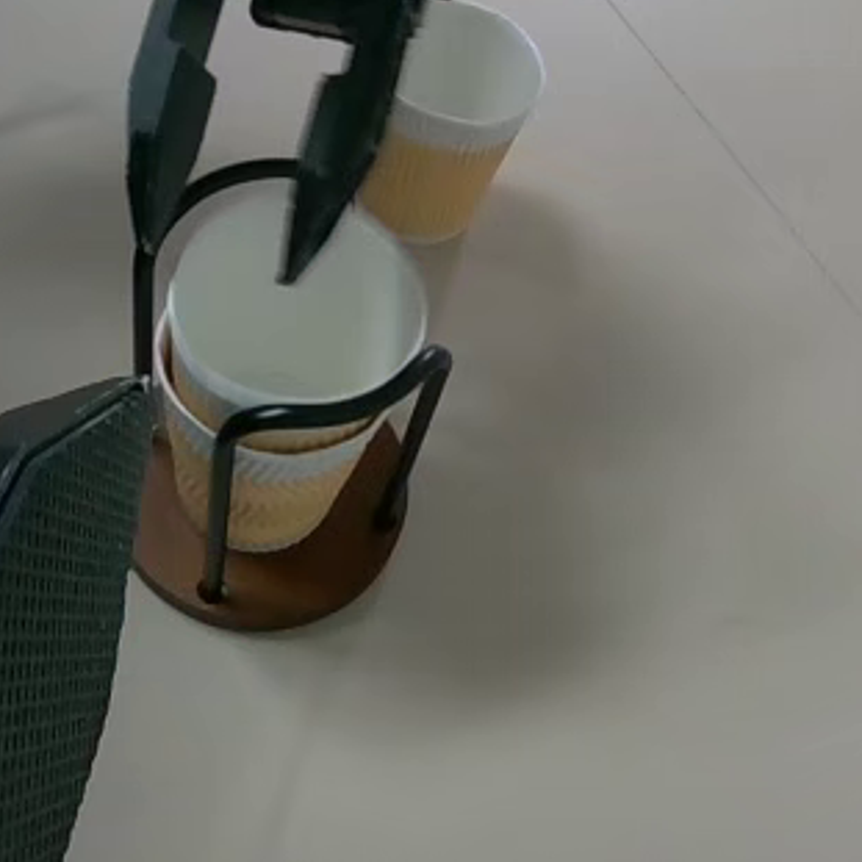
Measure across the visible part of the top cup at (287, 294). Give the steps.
Actual size: about 6.6 cm
Edges: (170, 319), (414, 267)
Size in the image = sqrt((414 - 170)^2 + (319 - 267)^2) = 249 px
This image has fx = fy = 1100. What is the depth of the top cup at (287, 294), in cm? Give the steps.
Distance from the camera = focal length * actual size / size in the image = 1100 * 6.6 / 249 = 29.2 cm
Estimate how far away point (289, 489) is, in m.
0.31
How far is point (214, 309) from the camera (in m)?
0.29
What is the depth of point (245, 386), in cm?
28.7
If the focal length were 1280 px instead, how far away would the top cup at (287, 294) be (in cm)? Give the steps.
Distance from the camera = focal length * actual size / size in the image = 1280 * 6.6 / 249 = 33.9 cm
